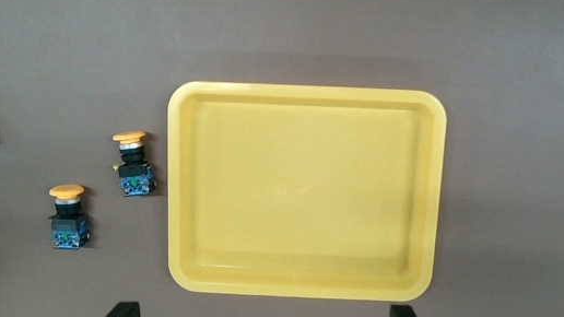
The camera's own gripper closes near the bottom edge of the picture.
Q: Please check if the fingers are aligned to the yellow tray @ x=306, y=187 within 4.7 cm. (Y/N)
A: Y.
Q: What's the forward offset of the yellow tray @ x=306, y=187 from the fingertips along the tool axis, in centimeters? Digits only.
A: 38.3
